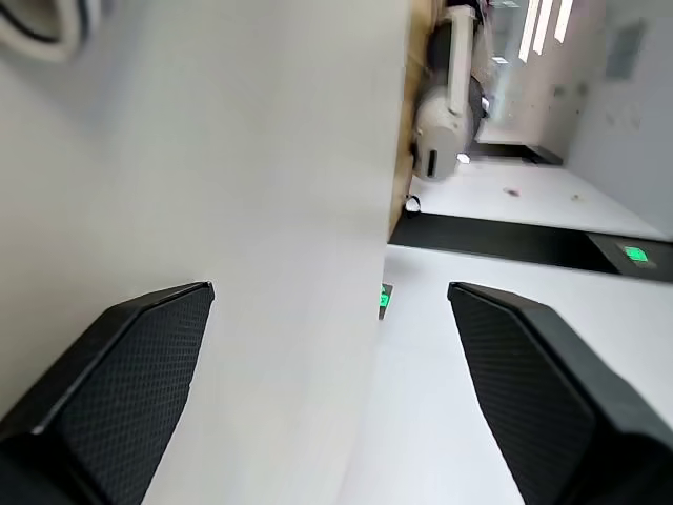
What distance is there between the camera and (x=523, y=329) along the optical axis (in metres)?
0.065

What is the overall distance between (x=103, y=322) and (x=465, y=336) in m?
0.090

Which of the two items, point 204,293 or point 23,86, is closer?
point 23,86

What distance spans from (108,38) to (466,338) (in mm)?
117

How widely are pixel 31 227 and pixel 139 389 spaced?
0.040 m

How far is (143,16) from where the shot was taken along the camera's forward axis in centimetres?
7.8

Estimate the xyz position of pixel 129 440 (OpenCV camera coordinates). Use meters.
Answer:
(-0.040, 0.033, 0.063)

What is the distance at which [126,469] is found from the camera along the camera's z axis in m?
0.062

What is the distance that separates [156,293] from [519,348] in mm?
90

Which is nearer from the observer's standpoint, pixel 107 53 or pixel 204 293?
pixel 107 53

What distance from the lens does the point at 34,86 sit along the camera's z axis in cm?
6.0

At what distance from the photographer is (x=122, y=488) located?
6.1 cm

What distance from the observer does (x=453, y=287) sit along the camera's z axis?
3.86 inches

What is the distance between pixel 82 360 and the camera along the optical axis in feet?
0.183

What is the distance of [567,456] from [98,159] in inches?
4.49

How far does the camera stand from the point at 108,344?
0.193 feet

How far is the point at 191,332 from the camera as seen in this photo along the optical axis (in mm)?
91

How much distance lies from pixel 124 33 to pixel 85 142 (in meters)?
0.028

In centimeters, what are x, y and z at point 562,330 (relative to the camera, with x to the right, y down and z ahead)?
(4.5, 1.1, 6.3)

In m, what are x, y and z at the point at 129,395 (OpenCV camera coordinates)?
(-0.040, 0.024, 0.063)
